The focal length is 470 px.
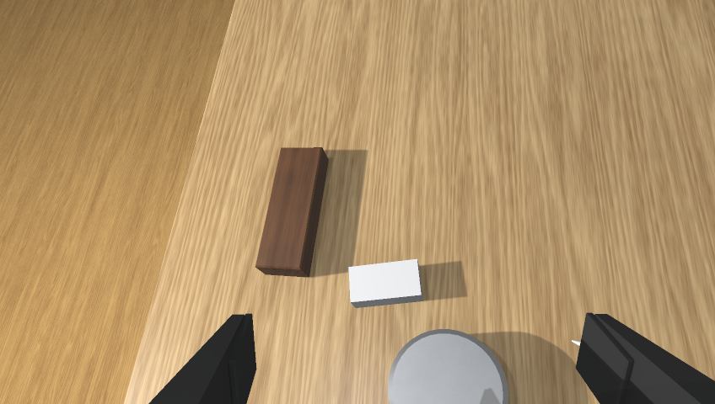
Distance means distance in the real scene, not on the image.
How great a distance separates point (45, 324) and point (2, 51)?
1285 millimetres

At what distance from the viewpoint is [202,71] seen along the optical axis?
164.5cm

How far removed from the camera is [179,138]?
1.54 m

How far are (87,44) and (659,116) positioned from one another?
2.03 m

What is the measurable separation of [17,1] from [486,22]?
2.38 meters

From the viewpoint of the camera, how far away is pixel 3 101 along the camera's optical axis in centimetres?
180.1

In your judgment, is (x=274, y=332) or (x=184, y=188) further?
(x=184, y=188)

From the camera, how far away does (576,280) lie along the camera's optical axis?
1.234 ft

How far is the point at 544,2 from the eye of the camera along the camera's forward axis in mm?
502

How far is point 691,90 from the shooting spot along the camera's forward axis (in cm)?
42.5

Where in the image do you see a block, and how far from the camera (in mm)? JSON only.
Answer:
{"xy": [385, 284], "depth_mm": 385}

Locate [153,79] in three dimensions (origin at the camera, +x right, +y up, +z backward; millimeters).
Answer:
(-737, 442, -1681)

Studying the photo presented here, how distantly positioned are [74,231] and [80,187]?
0.16 metres

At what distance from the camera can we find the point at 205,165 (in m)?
0.50

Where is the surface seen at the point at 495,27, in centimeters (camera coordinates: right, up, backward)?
(14.8, 18.8, -50.2)

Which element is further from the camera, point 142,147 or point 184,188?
point 142,147

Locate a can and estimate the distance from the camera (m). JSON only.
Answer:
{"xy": [446, 371], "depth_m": 0.335}

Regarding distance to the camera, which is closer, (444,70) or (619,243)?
(619,243)

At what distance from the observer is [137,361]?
0.42m
